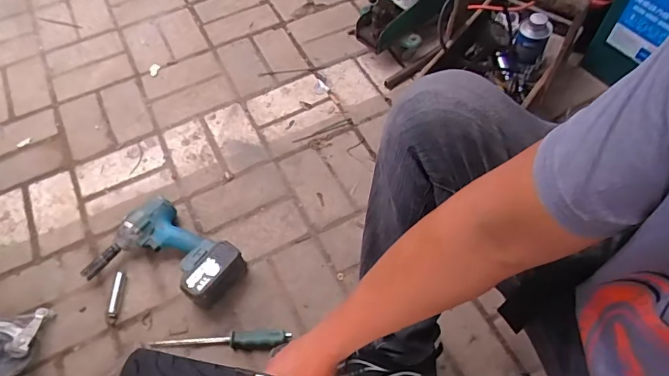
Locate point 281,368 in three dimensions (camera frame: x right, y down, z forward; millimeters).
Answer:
(-58, 200, 509)

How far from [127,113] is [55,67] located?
0.265 meters

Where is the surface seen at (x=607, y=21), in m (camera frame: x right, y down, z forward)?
(0.596, -0.364, 1.006)

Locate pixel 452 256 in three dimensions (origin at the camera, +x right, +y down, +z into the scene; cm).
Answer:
(10.2, 5.9, 39.9)

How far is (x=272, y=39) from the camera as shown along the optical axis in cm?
116.9

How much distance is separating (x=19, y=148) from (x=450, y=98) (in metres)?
0.985

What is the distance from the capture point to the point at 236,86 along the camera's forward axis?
109.3 centimetres

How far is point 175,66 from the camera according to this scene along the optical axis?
113.3 cm

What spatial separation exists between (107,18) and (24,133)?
383mm

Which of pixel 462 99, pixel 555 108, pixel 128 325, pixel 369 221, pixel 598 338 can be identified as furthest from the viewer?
pixel 555 108

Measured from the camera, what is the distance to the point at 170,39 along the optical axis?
1.181 metres

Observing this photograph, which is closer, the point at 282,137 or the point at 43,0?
the point at 282,137

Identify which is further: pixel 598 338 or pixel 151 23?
pixel 151 23

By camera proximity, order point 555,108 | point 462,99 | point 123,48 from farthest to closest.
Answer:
point 123,48 > point 555,108 > point 462,99

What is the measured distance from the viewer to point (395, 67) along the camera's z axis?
110.7 centimetres

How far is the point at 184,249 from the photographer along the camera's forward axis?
0.870m

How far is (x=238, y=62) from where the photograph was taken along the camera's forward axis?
1.128m

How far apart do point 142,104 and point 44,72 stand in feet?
0.934

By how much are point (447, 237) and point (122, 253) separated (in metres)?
0.684

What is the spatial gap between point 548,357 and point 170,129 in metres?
0.881

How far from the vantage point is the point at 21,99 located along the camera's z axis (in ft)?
3.568

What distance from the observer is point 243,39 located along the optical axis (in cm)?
117.9

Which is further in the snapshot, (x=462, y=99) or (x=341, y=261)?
(x=341, y=261)
